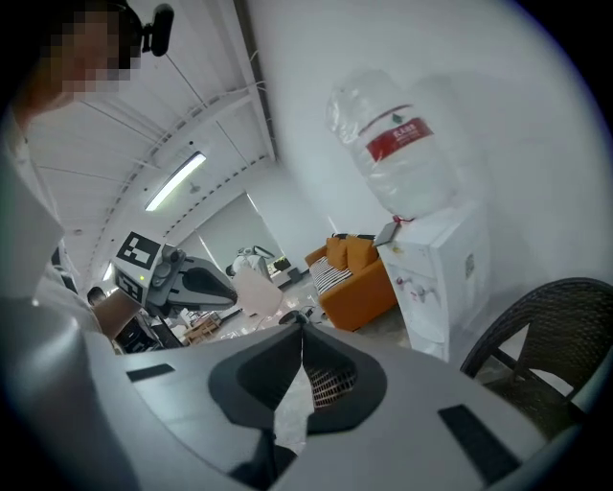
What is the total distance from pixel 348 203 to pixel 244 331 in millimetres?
2558

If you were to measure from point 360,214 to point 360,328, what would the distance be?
40.33 inches

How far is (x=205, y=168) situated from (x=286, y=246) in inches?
88.22

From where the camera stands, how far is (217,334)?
264.4 centimetres

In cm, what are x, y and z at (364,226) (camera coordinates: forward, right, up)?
(130.1, 56.4, 22.5)

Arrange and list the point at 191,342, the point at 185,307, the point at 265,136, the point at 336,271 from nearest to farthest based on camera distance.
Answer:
1. the point at 185,307
2. the point at 336,271
3. the point at 265,136
4. the point at 191,342

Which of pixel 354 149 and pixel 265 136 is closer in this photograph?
pixel 354 149

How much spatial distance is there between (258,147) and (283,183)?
0.92 meters

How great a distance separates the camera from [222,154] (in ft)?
6.75

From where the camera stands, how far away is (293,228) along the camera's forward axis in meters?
3.10

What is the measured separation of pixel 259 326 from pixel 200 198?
3028 mm

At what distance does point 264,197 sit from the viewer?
3054 millimetres

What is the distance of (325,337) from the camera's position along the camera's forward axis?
84 millimetres

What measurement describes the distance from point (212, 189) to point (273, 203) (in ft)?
4.83

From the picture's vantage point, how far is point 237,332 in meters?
2.34

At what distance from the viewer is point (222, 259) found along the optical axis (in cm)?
329.9

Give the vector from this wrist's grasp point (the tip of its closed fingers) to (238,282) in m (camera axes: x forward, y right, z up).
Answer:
(0.129, -0.109, -0.002)

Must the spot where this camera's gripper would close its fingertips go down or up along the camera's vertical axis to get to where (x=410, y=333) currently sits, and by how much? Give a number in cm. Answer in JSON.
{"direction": "down", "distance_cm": 37.2}

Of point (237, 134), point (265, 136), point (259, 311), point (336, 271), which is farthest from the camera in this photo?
point (265, 136)

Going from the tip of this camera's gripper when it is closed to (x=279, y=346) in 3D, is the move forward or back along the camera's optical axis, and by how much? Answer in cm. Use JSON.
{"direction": "back", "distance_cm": 3.0}

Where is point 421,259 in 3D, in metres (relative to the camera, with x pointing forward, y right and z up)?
(0.319, 0.308, -0.023)

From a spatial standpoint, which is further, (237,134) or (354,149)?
(237,134)

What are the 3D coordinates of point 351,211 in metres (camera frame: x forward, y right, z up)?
(1.387, 0.463, 0.393)

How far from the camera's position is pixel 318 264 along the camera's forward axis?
227.8 centimetres

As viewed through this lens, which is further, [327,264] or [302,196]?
[302,196]

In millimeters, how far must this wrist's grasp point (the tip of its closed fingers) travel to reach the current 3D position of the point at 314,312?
1846

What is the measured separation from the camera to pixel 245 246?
3269 mm
